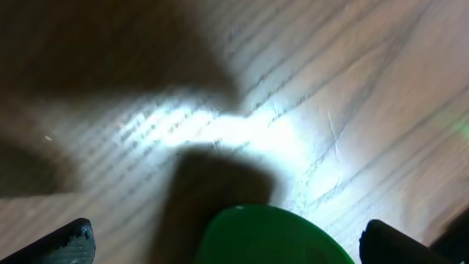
Homework: given the wrist camera view, must the robot's hand move up or down to point directly at the green lid at pixel [276, 258]? Down.
Where does the green lid at pixel [276, 258] sit, left or right, with respect to the gripper? Right.
